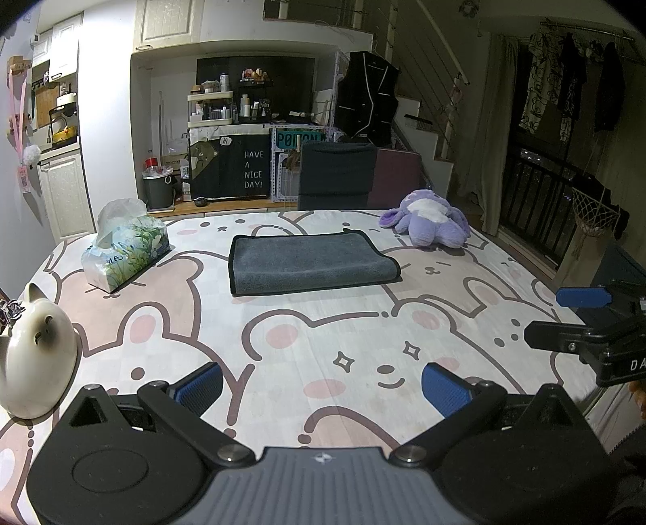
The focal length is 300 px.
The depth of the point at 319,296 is 49.3 centimetres.
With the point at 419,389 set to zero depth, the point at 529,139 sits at 182.6 centimetres.
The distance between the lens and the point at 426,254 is 65.1 centimetres.
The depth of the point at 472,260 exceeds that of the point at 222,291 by 17.5 centimetres.
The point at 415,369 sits 38.3 centimetres from the camera.
